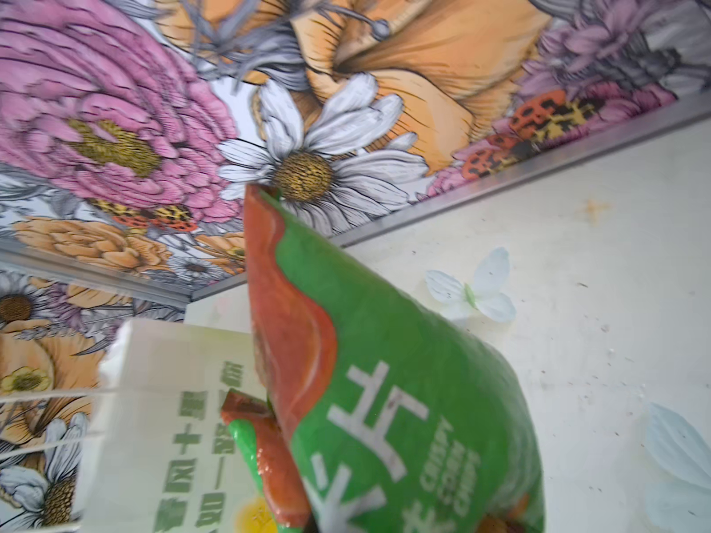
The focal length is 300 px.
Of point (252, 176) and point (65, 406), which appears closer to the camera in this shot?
point (252, 176)

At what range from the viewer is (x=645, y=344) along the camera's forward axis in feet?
0.798

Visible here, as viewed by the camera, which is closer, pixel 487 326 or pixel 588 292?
pixel 588 292

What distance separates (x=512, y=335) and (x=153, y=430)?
12.86 inches

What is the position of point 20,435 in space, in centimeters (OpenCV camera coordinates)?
(-65.6, 30.8, 59.2)

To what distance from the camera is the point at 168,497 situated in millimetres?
195

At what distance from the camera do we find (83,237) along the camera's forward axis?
0.599 meters

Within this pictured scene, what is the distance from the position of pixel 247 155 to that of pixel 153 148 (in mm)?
111

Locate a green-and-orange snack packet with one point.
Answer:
(401, 392)

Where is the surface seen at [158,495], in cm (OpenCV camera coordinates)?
(-12.8, 14.0, 19.2)

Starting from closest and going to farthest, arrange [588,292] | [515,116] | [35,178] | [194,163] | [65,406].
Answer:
[588,292] → [515,116] → [194,163] → [35,178] → [65,406]

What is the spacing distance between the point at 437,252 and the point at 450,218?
1.84 inches

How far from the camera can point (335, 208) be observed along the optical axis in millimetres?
485

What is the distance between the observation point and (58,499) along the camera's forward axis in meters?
0.607

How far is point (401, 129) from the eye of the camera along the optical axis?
13.32 inches

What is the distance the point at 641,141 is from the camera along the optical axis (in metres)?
0.297

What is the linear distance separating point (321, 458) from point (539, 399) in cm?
30.0

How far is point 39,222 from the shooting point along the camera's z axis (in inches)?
21.61
